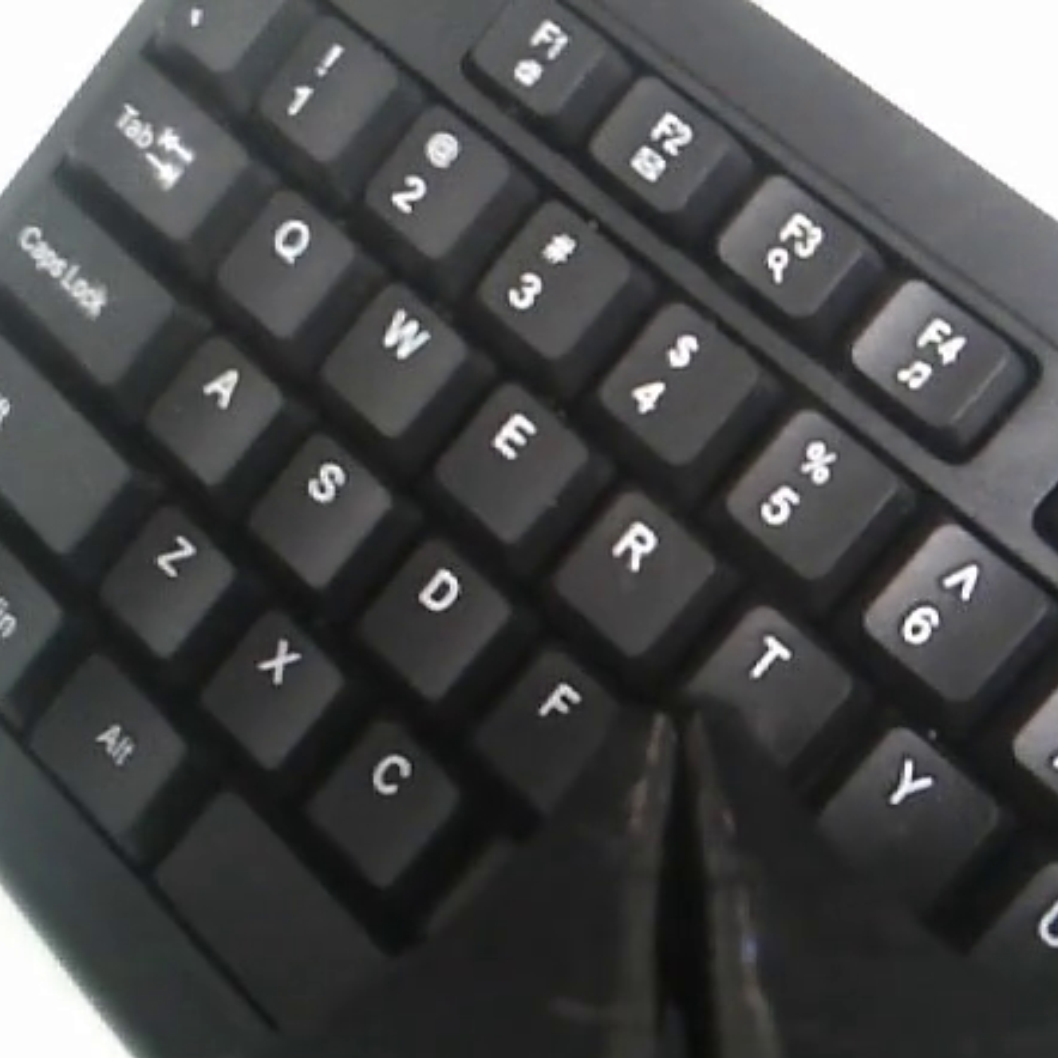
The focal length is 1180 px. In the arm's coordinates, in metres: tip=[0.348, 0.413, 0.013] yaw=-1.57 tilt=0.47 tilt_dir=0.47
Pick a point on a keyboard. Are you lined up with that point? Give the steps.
Keyboard: pixel (422, 384)
Where the gripper would land: (690, 846)
Error right in the image: about -0.033 m
Error up in the image: about 0.050 m
Image right, in the arm's axes = (cos(yaw), sin(yaw)) = (cos(-1.57), sin(-1.57)) = (0.001, -1.000)
Image up, in the arm's axes = (-sin(yaw), cos(yaw)) = (1.000, 0.001)
Move = error right * image right + error up * image up = -0.033 * (0.001, -1.000) + 0.050 * (1.000, 0.001) = (0.050, 0.033) m
Target = tip + move = (0.348, 0.413) + (0.050, 0.033) = (0.398, 0.446) m
Length of the move = sqrt(0.050^2 + 0.033^2) = 0.060 m
Lined up (within 0.02 m)? 0.060 >= 0.02, so no
